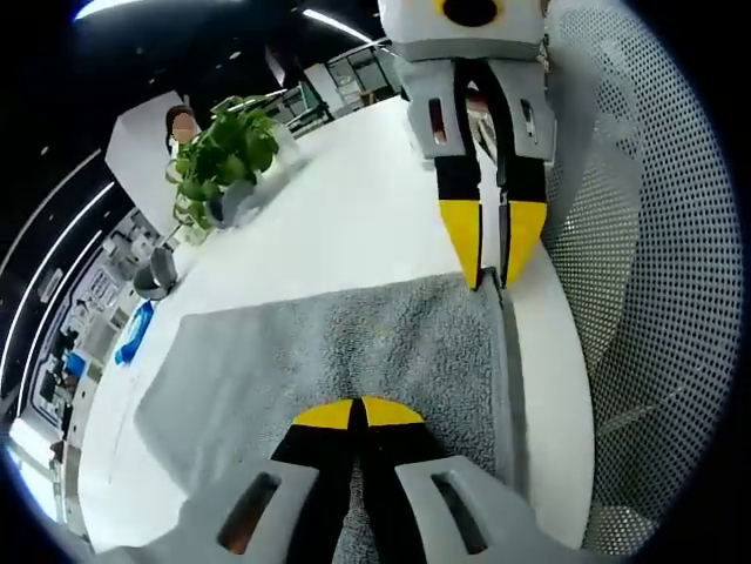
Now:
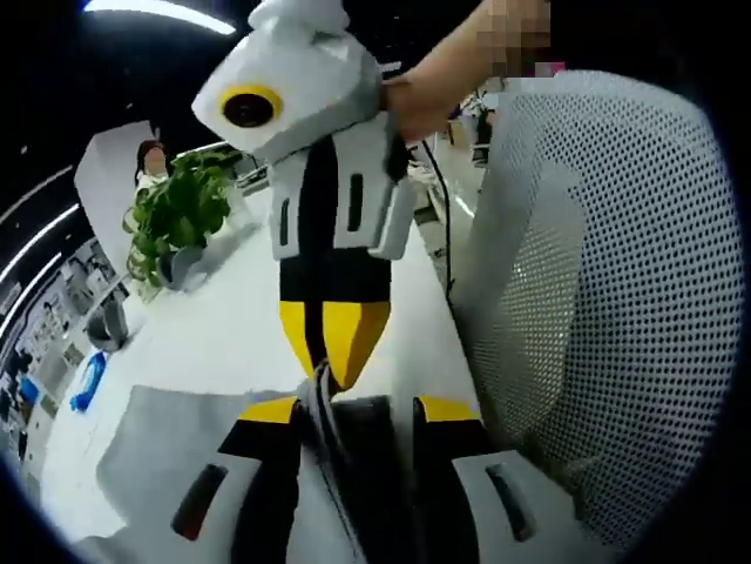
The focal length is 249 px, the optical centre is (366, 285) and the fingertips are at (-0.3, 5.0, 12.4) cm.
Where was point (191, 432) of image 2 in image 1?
[250, 346]
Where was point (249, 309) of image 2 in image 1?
[310, 226]
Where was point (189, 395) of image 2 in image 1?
[247, 309]
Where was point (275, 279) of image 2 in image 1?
[339, 199]
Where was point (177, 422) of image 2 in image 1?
[233, 340]
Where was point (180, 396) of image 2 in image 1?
[236, 313]
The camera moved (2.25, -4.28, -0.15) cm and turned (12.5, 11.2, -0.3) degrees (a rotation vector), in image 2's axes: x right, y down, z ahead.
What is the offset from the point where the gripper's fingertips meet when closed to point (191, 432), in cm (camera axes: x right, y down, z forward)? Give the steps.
In image 1: (250, 346)
Lens distortion: too large to triangulate
Depth by eye ≈ 15.9 cm
Right of the camera ≈ -16.3 cm
Down from the camera ≈ 13.8 cm
Offset = (right, down, depth) − fingertips = (-16.3, 13.8, 15.9) − (-0.3, 5.0, 12.4) = (-16.0, 8.8, 3.5) cm
Is that point where the fingertips would close? no
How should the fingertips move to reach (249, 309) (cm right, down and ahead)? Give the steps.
In image 1: (310, 226)
Lens distortion: too large to triangulate
Depth by eye ≈ 30.2 cm
Right of the camera ≈ -15.4 cm
Down from the camera ≈ 3.1 cm
Offset = (right, down, depth) − fingertips = (-15.4, 3.1, 30.2) − (-0.3, 5.0, 12.4) = (-15.1, -1.9, 17.8) cm
Is that point where the fingertips would close? no
